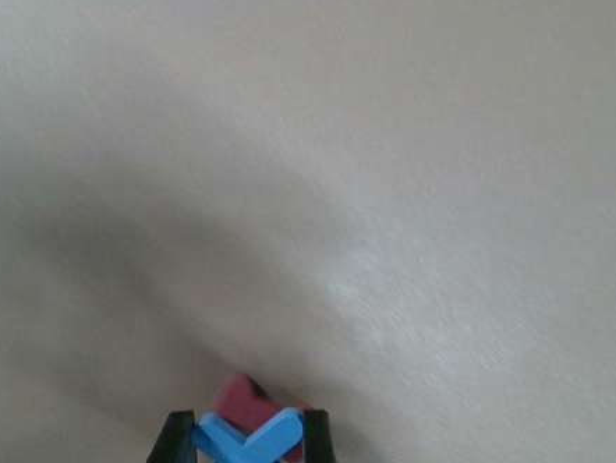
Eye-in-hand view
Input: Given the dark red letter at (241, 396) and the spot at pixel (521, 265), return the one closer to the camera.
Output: the dark red letter at (241, 396)
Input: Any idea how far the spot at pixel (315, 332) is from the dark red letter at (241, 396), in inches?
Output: ~1.2in
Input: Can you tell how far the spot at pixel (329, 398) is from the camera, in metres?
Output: ~0.170m
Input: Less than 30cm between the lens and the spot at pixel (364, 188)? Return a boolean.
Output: true
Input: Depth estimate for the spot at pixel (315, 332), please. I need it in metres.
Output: ~0.170m
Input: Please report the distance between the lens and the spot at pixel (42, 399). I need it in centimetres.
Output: ~16.1cm
